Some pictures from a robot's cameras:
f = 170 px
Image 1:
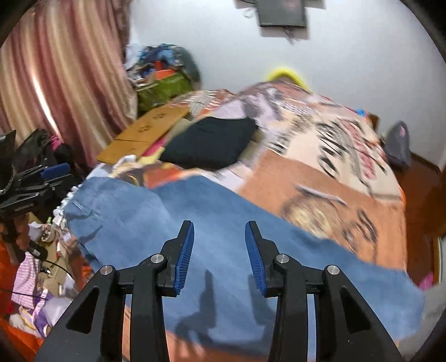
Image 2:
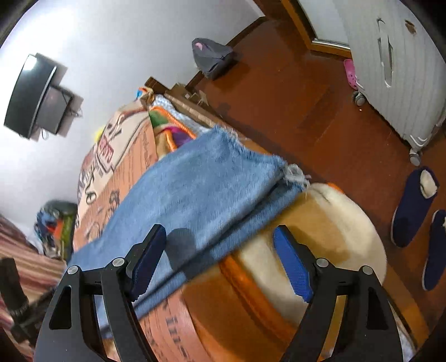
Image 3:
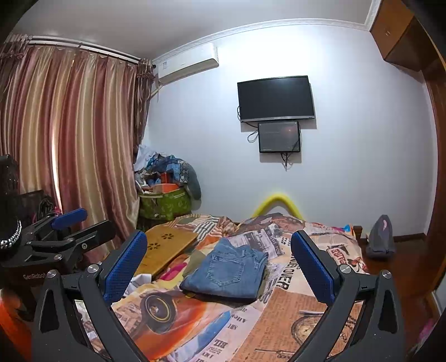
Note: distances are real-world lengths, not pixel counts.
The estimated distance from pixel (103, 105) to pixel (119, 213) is 1.202 m.
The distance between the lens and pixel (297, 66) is 1.286 m.
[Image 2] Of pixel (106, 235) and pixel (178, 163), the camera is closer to pixel (178, 163).
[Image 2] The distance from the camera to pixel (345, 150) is 0.507 m.
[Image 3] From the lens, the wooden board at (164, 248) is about 0.864 m away.
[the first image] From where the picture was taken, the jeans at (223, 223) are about 0.232 m away.
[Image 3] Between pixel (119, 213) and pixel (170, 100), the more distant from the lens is pixel (170, 100).
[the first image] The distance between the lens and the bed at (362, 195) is 0.284 m.
